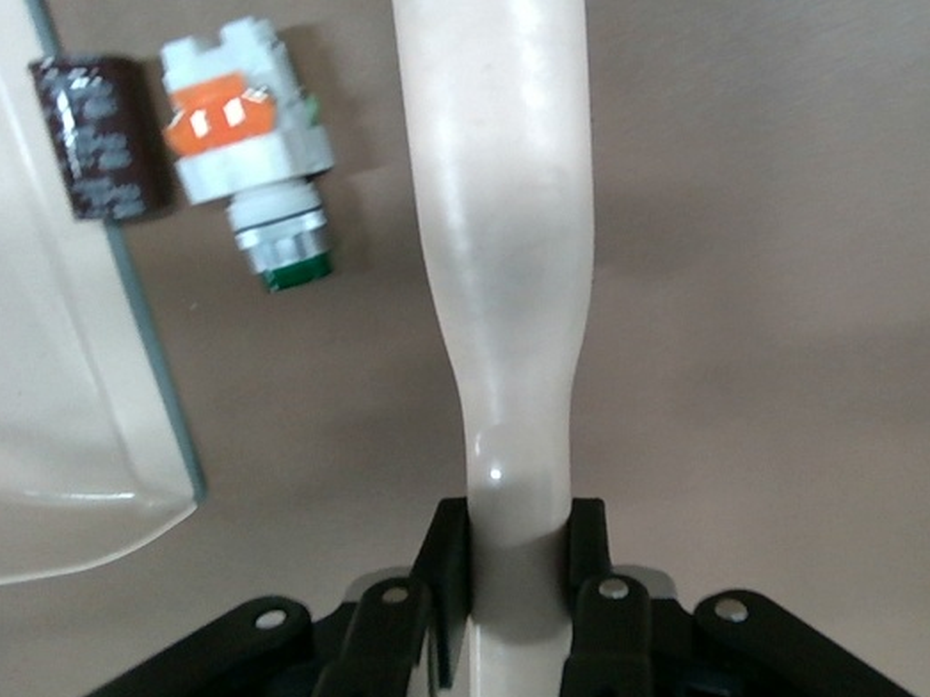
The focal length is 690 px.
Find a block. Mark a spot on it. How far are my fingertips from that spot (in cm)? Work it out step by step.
Where the fingertips would meet: at (521, 536), depth ≈ 16.4 cm
Block: at (100, 139), depth ≈ 23.5 cm
Forward = object depth − fingertip depth = 23.5 − 16.4 = 7.1 cm
Right of the fingertips ≈ -15.0 cm
Down from the fingertips ≈ -11.0 cm
Straight-line distance = √(forward² + right² + down²) = √(7.1² + (-15.0)² + (-11.0)²) = 19.9 cm
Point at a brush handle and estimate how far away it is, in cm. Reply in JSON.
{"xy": [500, 176], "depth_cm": 12.7}
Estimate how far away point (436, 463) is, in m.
0.259
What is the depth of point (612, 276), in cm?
23.2
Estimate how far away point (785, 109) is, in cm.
21.1
